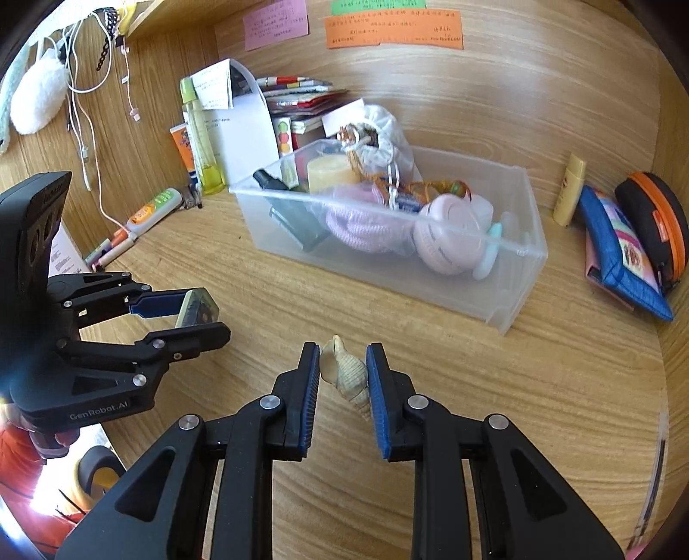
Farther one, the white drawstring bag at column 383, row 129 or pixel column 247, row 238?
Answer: pixel column 247, row 238
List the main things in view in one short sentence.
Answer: A wooden desk holds a clear plastic bin of small items, a seashell, pouches, bottles, pens and books, with black grippers in front and paper notes on the wall behind.
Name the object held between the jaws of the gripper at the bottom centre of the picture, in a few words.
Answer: A beige spiral seashell
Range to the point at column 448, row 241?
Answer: approximately 15.0 centimetres
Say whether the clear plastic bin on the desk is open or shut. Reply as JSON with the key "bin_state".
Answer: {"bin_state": "open"}
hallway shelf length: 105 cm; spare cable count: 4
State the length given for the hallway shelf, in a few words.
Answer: 105 cm
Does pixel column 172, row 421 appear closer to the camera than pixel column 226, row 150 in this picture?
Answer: yes
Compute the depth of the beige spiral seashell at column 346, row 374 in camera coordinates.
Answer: approximately 11.4 centimetres
